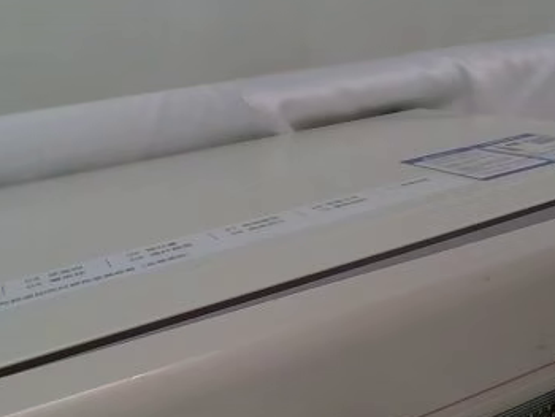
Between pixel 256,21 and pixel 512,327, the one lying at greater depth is pixel 256,21.
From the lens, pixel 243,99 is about 467 millimeters away.
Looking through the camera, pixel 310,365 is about 170 millimeters away.
